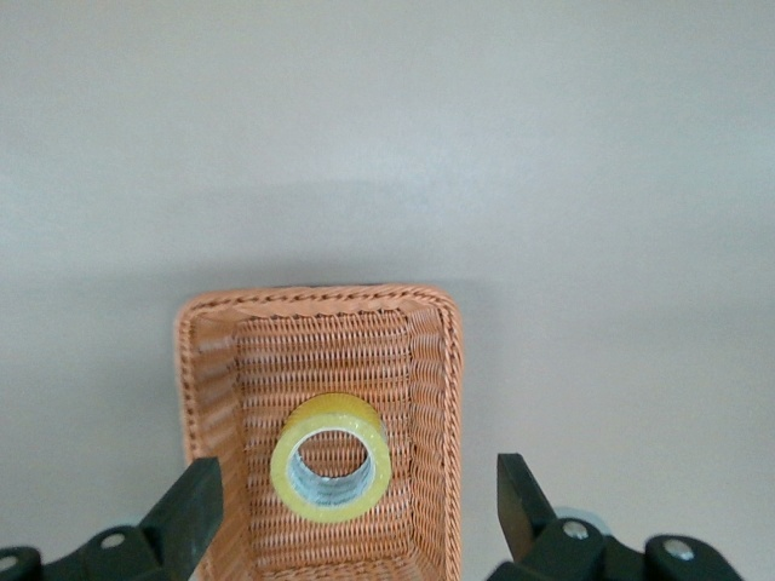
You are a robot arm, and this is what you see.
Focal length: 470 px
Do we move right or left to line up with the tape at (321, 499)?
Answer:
Left
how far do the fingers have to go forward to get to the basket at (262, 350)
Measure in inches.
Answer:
About 11.4 in
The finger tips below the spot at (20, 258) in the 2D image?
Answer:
Yes
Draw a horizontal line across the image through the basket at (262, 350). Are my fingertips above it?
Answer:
No
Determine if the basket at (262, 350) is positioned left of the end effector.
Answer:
Yes
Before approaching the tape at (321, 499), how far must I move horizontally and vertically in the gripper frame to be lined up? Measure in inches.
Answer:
2.1 in left and 6.7 in down
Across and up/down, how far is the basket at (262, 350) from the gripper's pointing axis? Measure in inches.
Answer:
4.4 in left and 1.2 in down
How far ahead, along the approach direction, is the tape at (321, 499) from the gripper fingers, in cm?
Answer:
About 26.7 cm
